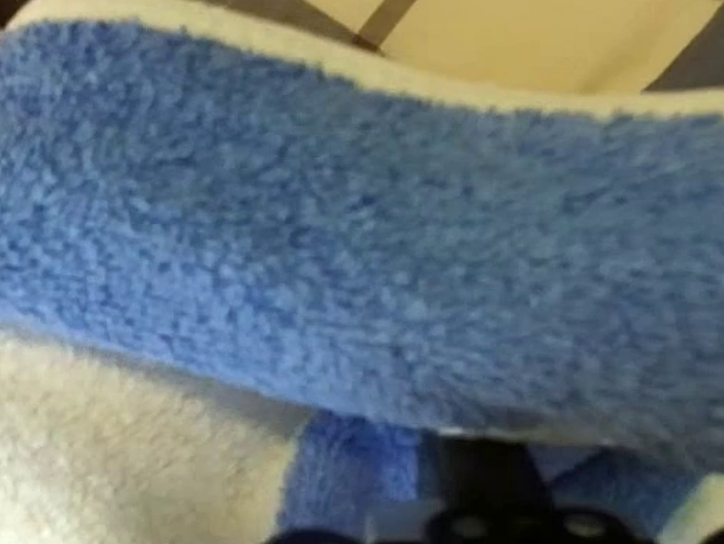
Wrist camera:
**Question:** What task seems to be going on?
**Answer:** Handling or folding a towel

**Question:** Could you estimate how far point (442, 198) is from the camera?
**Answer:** 153 millimeters

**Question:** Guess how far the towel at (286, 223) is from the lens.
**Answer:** 152 millimeters

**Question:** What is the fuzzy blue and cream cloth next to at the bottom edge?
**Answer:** The black gripper

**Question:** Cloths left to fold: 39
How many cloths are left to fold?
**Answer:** 39 cloths

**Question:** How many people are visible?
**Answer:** There are no people visible.

